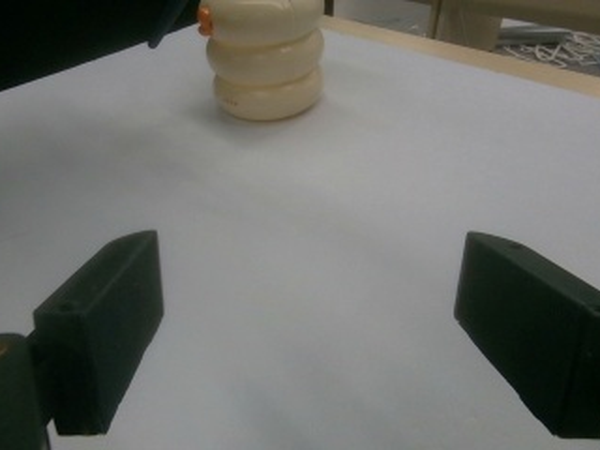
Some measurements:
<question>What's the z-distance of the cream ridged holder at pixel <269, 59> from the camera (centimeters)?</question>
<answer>32.0 cm</answer>
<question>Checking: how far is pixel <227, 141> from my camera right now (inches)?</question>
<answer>13.4 in</answer>
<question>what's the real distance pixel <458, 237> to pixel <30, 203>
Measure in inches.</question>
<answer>11.7 in</answer>
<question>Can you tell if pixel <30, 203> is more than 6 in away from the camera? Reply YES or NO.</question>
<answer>YES</answer>
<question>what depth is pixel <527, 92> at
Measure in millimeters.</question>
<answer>385 mm</answer>
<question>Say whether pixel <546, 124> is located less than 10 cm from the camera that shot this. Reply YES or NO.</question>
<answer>NO</answer>
